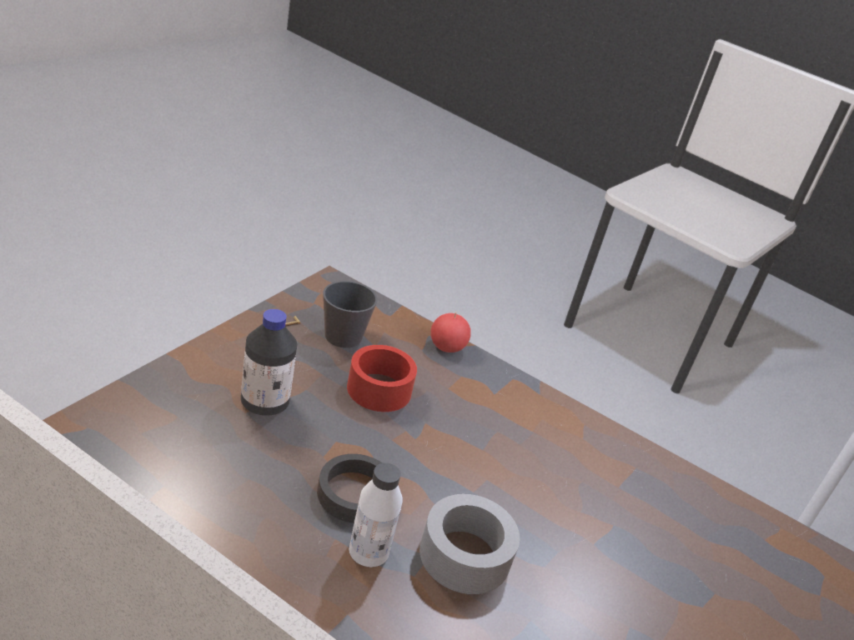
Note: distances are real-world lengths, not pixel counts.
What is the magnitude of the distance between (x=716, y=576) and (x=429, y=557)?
0.384m

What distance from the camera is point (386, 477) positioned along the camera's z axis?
0.958m

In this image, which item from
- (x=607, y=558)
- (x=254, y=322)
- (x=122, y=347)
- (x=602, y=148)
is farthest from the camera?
(x=602, y=148)

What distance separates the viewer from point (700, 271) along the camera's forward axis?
315.8 cm

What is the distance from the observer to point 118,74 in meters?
3.592

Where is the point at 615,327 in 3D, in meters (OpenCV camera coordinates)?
(0.591, 0.022, 2.731)

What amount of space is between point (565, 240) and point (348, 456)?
7.092ft

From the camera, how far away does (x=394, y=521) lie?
98.6cm

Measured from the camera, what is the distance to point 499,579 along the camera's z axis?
1.019 m

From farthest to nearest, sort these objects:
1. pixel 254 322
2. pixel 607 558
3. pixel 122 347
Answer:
pixel 122 347 > pixel 254 322 > pixel 607 558

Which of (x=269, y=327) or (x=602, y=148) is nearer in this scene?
(x=269, y=327)

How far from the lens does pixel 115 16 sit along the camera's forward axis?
3.709 meters

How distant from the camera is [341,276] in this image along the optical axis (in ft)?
4.989

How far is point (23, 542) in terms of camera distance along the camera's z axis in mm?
865

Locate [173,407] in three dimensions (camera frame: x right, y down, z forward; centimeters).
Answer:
(-34.3, 11.9, 117.2)

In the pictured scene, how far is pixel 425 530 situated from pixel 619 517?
0.293 m

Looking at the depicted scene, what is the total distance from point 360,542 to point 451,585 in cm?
11.8

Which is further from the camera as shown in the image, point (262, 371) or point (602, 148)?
point (602, 148)

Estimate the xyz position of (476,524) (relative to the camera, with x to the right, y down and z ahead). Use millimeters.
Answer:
(62, 255, 1081)

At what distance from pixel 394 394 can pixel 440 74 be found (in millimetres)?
2966

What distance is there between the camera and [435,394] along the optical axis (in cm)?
130.4

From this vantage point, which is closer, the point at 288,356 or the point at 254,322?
the point at 288,356

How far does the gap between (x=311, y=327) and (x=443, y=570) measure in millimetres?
510
